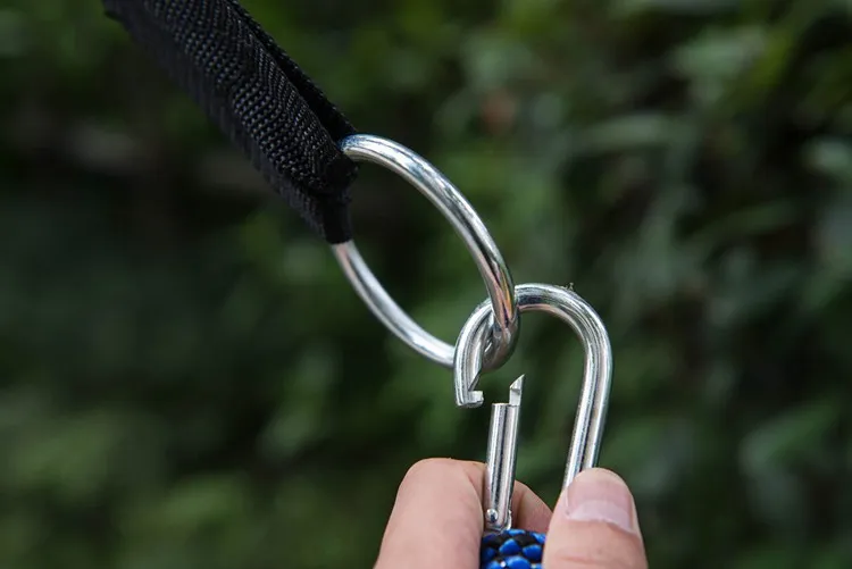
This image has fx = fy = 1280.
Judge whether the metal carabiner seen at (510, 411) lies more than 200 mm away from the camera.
Yes.
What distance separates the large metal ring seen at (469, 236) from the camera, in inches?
10.9 in.
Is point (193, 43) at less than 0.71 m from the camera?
Yes.
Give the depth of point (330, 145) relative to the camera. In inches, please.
12.0 in.
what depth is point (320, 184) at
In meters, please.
0.314 m.
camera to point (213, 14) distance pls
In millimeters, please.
310 mm.
